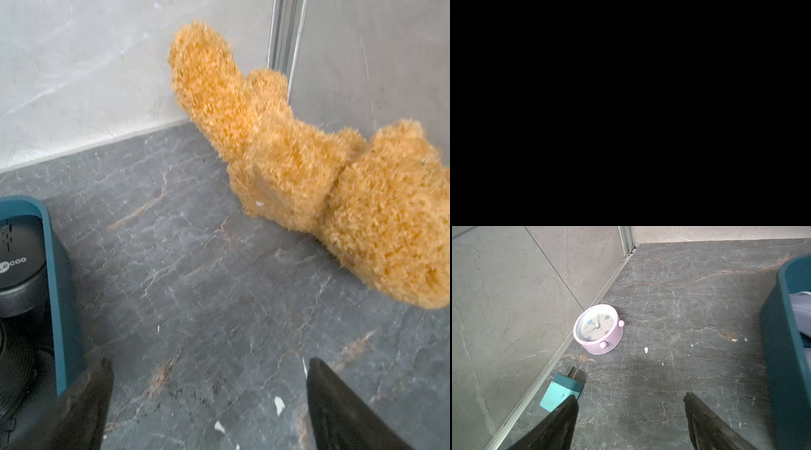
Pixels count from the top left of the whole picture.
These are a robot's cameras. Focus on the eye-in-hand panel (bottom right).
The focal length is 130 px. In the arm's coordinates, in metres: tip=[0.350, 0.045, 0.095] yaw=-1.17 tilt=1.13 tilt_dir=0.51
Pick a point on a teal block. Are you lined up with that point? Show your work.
Teal block: at (560, 392)
Spot straight below the gripper: (645, 416)
Gap right in the picture ≈ -0.115 m
Gap up in the picture ≈ 0.026 m
Picture right, in the arm's axes = (cos(yaw), sin(yaw)) = (cos(-1.17), sin(-1.17)) = (0.390, -0.921)
Picture up, in the arm's axes = (-sin(yaw), cos(yaw)) = (0.921, 0.390)
Move = gap right × picture right + gap up × picture up = -0.115 × (0.390, -0.921) + 0.026 × (0.921, 0.390) = (-0.021, 0.116) m
Target = tip + move = (0.350, 0.045) + (-0.021, 0.116) = (0.329, 0.161) m
Distance to move = √((-0.021)² + 0.116²) = 0.118 m
Lined up (within 0.02 m)? 0.118 ≥ 0.02, so no
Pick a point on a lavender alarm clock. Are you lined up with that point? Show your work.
Lavender alarm clock: at (597, 328)
Spot straight below the gripper: (645, 416)
Gap right in the picture ≈ -0.076 m
Gap up in the picture ≈ 0.128 m
Picture right, in the arm's axes = (cos(yaw), sin(yaw)) = (cos(-1.17), sin(-1.17)) = (0.390, -0.921)
Picture up, in the arm's axes = (-sin(yaw), cos(yaw)) = (0.921, 0.390)
Move = gap right × picture right + gap up × picture up = -0.076 × (0.390, -0.921) + 0.128 × (0.921, 0.390) = (0.088, 0.120) m
Target = tip + move = (0.350, 0.045) + (0.088, 0.120) = (0.438, 0.165) m
Distance to move = √(0.088² + 0.120²) = 0.149 m
Lined up (within 0.02 m)? 0.149 ≥ 0.02, so no
